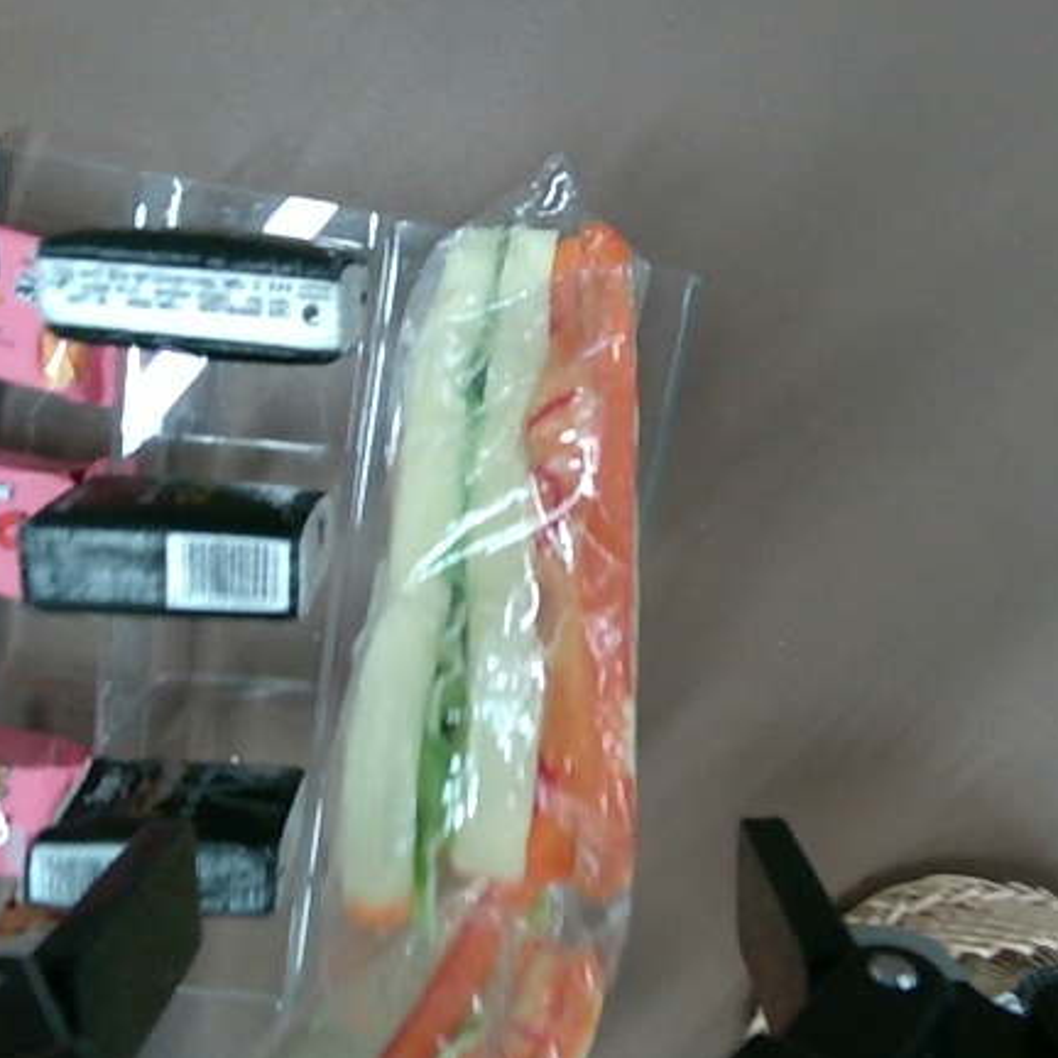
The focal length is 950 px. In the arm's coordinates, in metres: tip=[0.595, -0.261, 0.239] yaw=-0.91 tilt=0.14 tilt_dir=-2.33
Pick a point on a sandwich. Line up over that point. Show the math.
Sandwich: at (488, 677)
Going straight down, the gripper lands at: (480, 758)
Gap right in the picture ≈ 0.002 m
Gap up in the picture ≈ 0.015 m
Picture right, in the arm's axes = (cos(yaw), sin(yaw)) = (cos(-0.91), sin(-0.91)) = (0.614, -0.790)
Picture up, in the arm's axes = (-sin(yaw), cos(yaw)) = (0.790, 0.614)
Move = gap right * picture right + gap up * picture up = 0.002 * (0.614, -0.790) + 0.015 * (0.790, 0.614) = (0.013, 0.008) m
Goal = tip + move = (0.595, -0.261) + (0.013, 0.008) = (0.608, -0.253) m
Distance to move = sqrt(0.013^2 + 0.008^2) = 0.015 m
Lined up before moving (within 0.02 m)? 0.015 < 0.02, so yes
